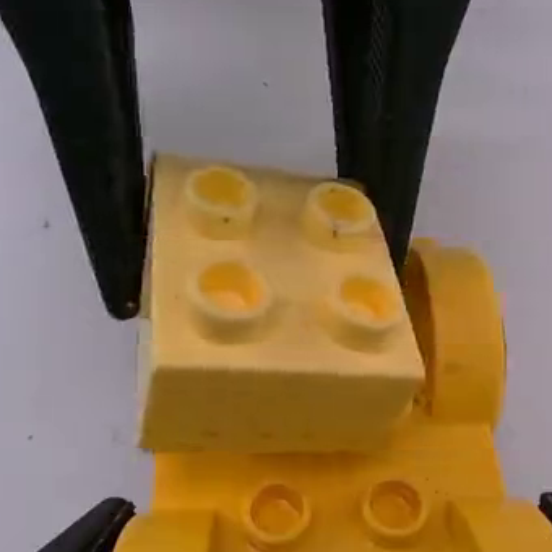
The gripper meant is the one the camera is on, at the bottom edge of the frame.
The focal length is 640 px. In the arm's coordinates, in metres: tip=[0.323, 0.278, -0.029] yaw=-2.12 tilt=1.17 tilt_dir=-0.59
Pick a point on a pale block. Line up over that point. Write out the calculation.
Pale block: at (280, 309)
Going straight down, the gripper lands at: (344, 533)
Error right in the picture ≈ -0.011 m
Error up in the picture ≈ 0.013 m
Picture right, in the arm's axes = (cos(yaw), sin(yaw)) = (cos(-2.12), sin(-2.12)) = (-0.522, -0.853)
Picture up, in the arm's axes = (-sin(yaw), cos(yaw)) = (0.853, -0.522)
Move = error right * picture right + error up * picture up = -0.011 * (-0.522, -0.853) + 0.013 * (0.853, -0.522) = (0.017, 0.003) m
New position = tip + move = (0.323, 0.278) + (0.017, 0.003) = (0.340, 0.281) m
Length of the move = sqrt(0.017^2 + 0.003^2) = 0.017 m
Already lined up (within 0.02 m)? 0.017 < 0.02, so yes
